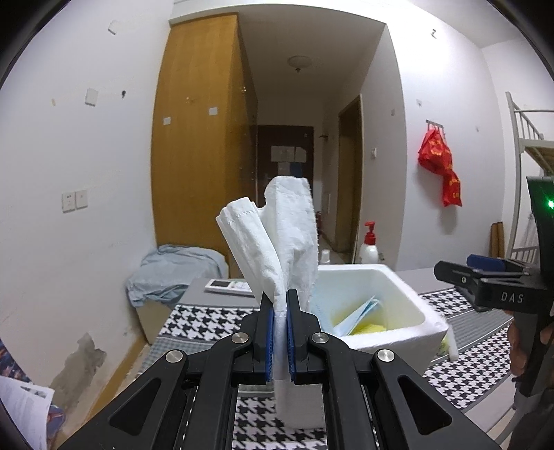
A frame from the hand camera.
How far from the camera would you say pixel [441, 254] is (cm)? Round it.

Roughly 145 centimetres.

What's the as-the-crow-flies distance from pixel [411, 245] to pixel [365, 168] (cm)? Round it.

Roughly 97 centimetres.

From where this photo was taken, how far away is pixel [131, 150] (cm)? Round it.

Roughly 104 centimetres.

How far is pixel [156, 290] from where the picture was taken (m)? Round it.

Roughly 1.03 metres.

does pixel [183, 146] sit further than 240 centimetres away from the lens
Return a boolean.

False

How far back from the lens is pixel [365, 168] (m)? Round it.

Roughly 1.98 metres.

